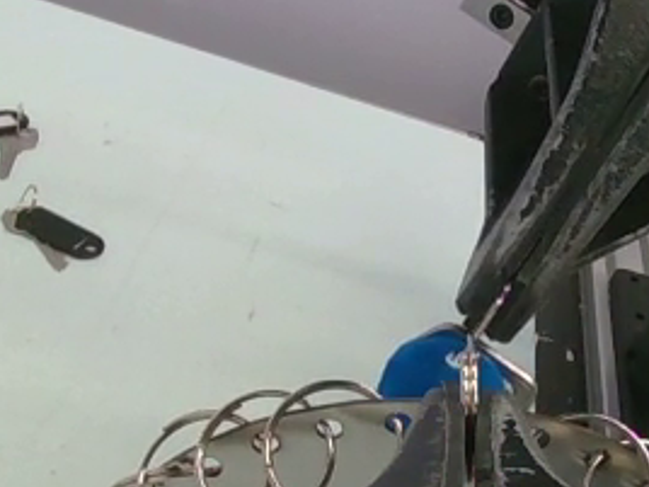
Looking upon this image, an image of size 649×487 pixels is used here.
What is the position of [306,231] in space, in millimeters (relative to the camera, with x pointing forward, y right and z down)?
(594, -9, -7)

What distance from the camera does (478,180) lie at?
69.1cm

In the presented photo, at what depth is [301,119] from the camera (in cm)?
69.9

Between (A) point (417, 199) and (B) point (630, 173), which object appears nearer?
(B) point (630, 173)

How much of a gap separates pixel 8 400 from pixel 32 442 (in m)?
0.025

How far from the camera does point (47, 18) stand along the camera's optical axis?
2.378 ft

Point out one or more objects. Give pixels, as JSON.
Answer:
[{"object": "blue-tagged key", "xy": [417, 364]}]

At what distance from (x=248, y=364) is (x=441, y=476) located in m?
0.394

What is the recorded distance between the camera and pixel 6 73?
65.2 centimetres

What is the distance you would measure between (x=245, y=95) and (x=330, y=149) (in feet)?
0.257

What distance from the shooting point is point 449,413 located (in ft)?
0.415

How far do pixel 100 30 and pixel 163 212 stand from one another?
21.7cm

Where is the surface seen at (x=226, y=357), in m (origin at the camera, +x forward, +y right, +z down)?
(0.493, -0.048, 0.058)

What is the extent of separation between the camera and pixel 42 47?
0.688m

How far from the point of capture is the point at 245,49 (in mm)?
814

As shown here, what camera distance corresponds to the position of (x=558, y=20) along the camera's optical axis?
199 mm

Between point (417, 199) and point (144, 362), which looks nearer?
point (144, 362)
